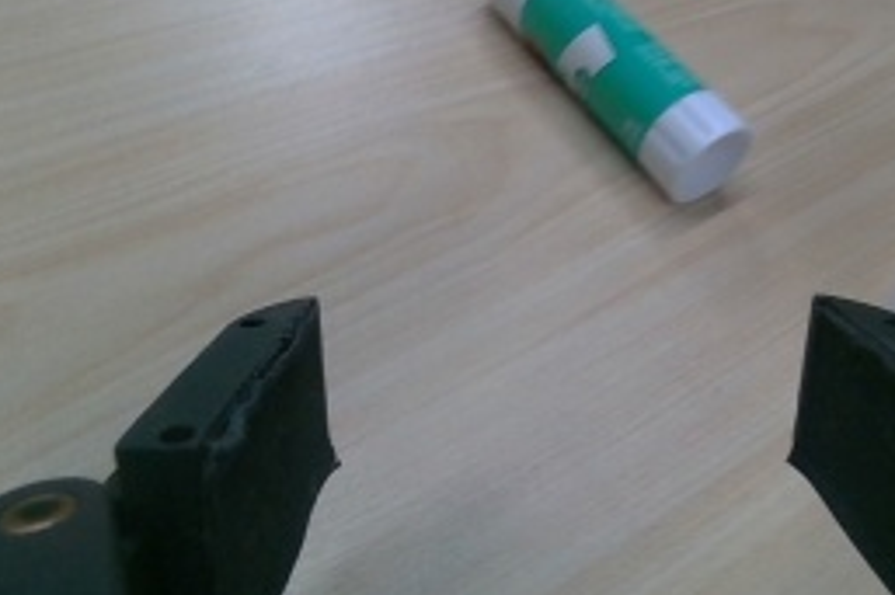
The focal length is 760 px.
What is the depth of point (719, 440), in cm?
16.2
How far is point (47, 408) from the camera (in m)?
0.147
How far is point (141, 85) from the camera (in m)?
0.200
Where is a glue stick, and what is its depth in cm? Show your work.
Location: (677, 130)
Edges: (575, 91), (641, 25)
Span in the image = sqrt((641 - 575)^2 + (91 - 25)^2) = 93 px
Real span ≈ 2.4 cm
Distance = focal length * real span / span in the image = 760 * 2.4 / 93 = 19.6 cm
